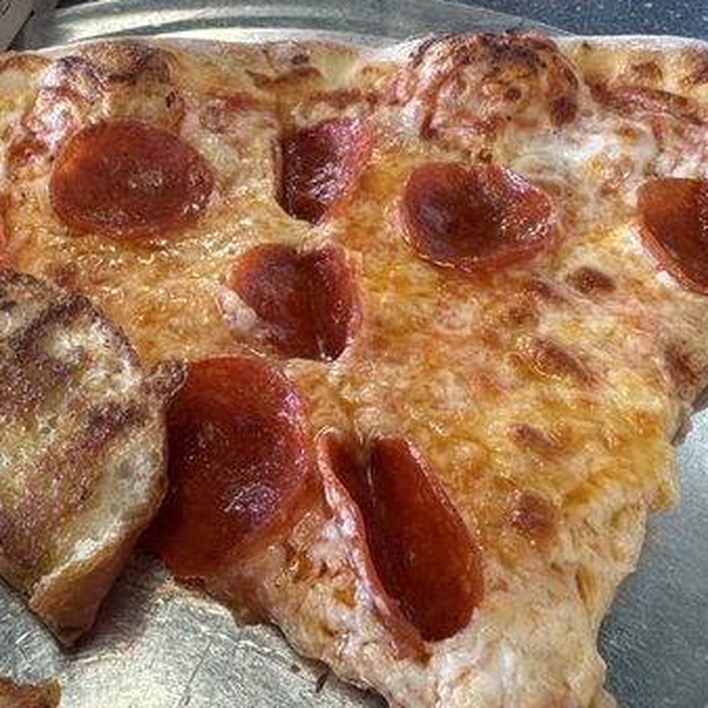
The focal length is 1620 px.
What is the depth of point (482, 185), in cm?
34.5
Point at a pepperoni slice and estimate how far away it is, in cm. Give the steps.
Pixel: (229, 463)
Edges: (195, 577), (260, 359)
Span in pixels = √((260 - 195)² + (577 - 359)²) = 227 px
Real span ≈ 4.1 cm
Distance = focal length × real span / span in pixels = 1620 × 4.1 / 227 = 29.3 cm
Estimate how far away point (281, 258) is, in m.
0.328
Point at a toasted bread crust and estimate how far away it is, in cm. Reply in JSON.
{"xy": [15, 428], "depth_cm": 29.3}
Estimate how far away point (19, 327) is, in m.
0.306
